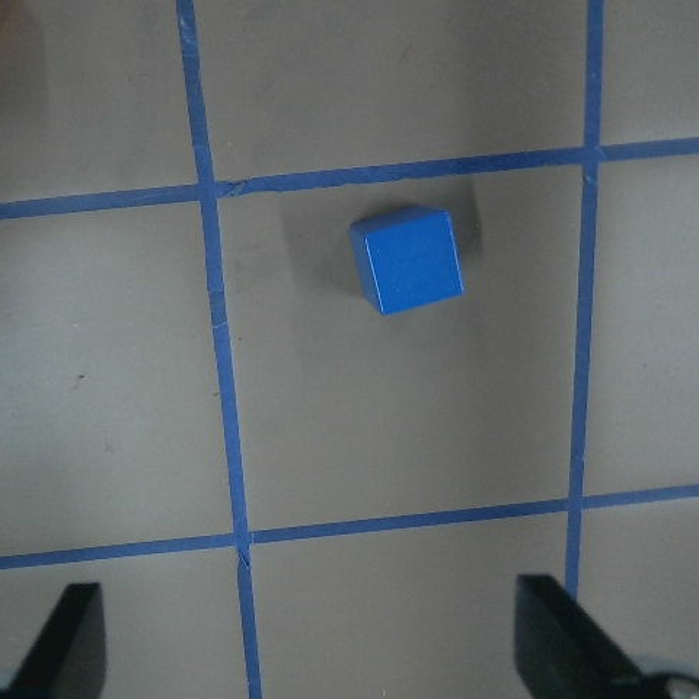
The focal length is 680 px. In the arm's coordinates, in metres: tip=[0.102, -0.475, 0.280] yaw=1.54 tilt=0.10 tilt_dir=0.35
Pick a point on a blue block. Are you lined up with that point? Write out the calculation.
Blue block: at (405, 248)
Where the gripper would land: (257, 350)
Gap right in the image ≈ 0.082 m
Gap up in the image ≈ 0.067 m
Image right, in the arm's axes = (cos(yaw), sin(yaw)) = (cos(1.54), sin(1.54)) = (0.031, 1.000)
Image up, in the arm's axes = (-sin(yaw), cos(yaw)) = (-1.000, 0.031)
Move = gap right × image right + gap up × image up = 0.082 × (0.031, 1.000) + 0.067 × (-1.000, 0.031) = (-0.064, 0.084) m
New position = tip + move = (0.102, -0.475) + (-0.064, 0.084) = (0.038, -0.391) m
Length of the move = √((-0.064)² + 0.084²) = 0.106 m
Lined up (within 0.02 m)? 0.106 ≥ 0.02, so no
